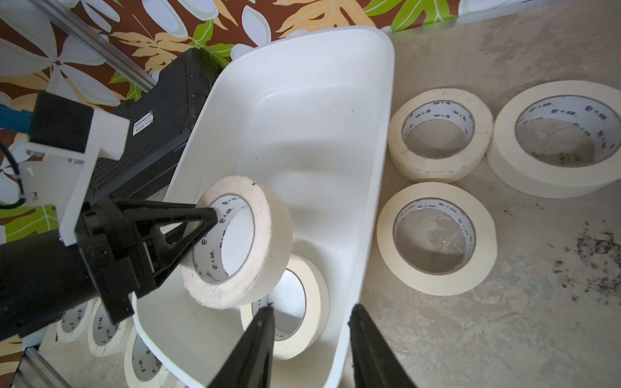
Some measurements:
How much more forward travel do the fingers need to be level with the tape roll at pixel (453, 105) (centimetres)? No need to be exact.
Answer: 24 centimeters
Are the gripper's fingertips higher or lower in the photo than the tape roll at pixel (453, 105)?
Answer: lower
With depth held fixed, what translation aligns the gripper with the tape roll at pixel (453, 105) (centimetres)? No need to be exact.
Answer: right 19 centimeters, up 6 centimeters
